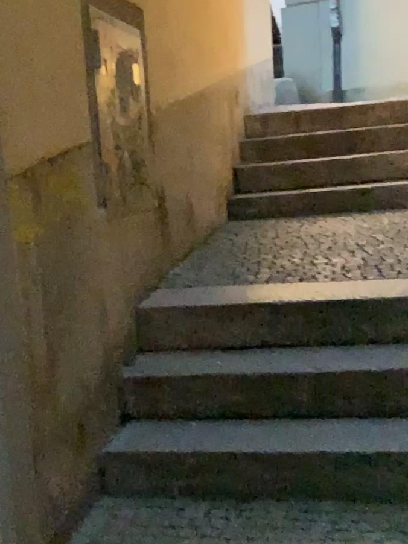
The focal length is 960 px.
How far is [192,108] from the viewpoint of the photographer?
4.78 metres

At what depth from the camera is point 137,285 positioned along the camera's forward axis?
376 centimetres

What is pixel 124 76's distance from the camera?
3.55 m

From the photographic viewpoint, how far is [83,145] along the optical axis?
3.05m

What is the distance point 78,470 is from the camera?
9.53 ft

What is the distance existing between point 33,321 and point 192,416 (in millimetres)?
996

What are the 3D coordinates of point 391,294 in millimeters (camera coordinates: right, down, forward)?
(697, 83, 3593)

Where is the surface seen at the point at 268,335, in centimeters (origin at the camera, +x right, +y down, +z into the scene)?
(24, 24, 361)

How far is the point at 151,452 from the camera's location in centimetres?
318

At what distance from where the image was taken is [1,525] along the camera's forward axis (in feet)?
7.74

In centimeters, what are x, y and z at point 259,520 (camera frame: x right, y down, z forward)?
(17, 75, 287)

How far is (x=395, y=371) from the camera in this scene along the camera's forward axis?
3.29 m

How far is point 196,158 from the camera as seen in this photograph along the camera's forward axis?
4.94 metres
